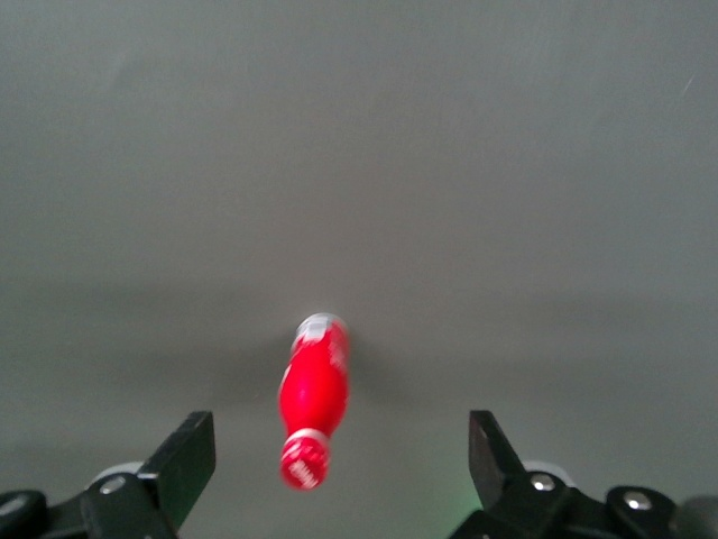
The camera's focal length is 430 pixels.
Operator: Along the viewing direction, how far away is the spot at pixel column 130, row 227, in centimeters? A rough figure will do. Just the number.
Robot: 39
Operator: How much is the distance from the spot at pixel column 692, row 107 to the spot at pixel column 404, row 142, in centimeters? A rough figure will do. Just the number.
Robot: 26
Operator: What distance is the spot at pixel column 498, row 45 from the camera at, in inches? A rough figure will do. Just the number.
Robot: 14
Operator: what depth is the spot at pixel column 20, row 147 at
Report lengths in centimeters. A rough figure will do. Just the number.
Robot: 36
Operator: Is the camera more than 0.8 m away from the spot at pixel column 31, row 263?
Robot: no
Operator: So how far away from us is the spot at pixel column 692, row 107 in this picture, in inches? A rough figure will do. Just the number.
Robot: 15
